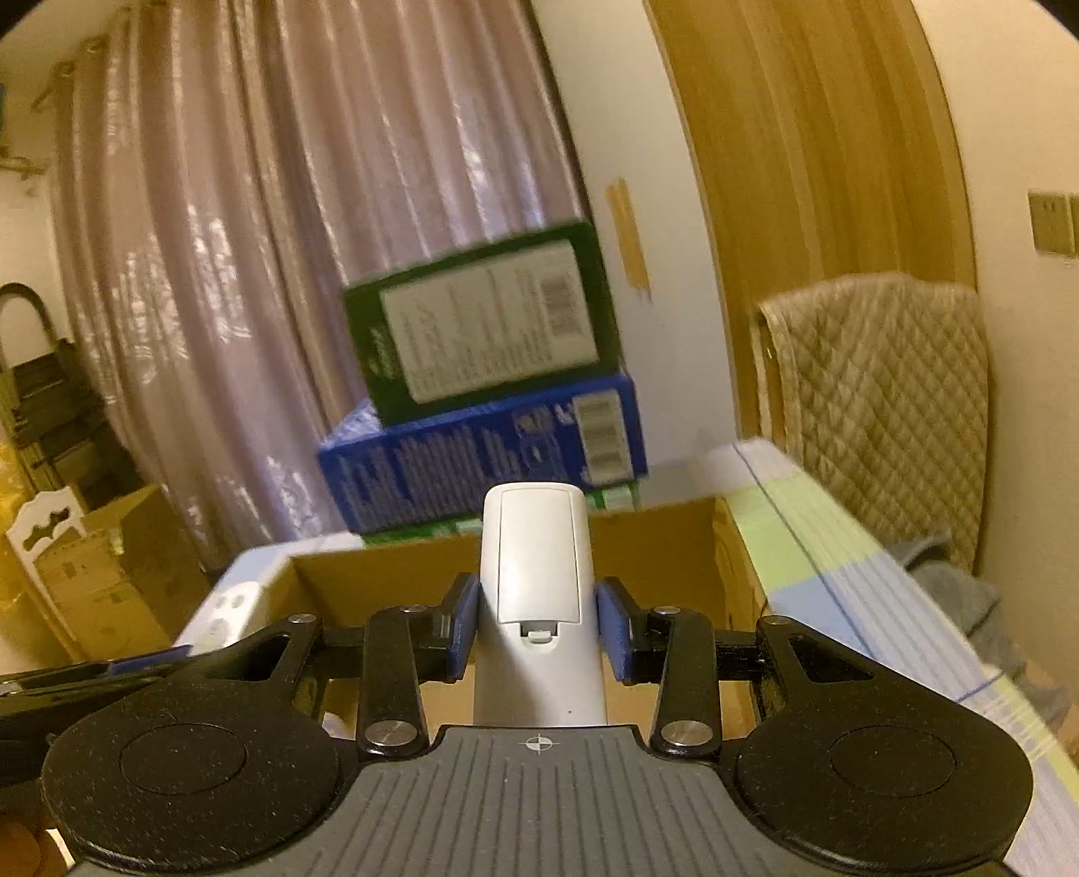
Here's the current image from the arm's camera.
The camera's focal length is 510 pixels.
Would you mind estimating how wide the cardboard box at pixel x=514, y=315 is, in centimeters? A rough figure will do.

12

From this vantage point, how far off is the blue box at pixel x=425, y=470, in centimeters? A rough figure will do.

42

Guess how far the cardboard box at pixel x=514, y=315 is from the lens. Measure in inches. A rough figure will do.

15

